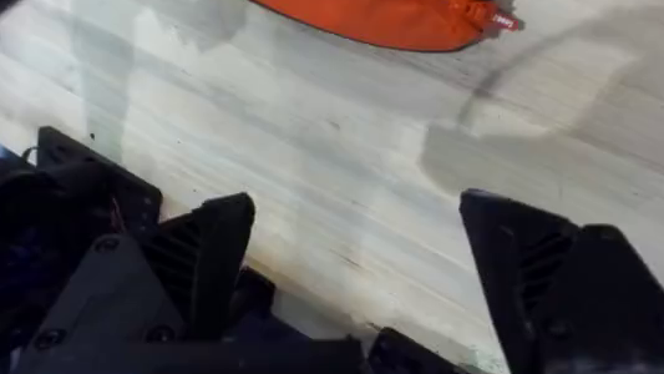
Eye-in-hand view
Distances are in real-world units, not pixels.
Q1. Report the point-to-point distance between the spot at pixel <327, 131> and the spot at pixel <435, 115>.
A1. 105 millimeters.

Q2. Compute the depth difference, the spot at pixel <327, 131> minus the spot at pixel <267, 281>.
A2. -82 millimeters.

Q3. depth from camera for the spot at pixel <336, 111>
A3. 422 millimeters.

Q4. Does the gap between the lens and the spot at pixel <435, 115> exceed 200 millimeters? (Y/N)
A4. Y.

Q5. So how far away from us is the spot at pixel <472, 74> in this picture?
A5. 360 millimeters.

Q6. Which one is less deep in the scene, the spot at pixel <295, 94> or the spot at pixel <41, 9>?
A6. The spot at pixel <295, 94>.

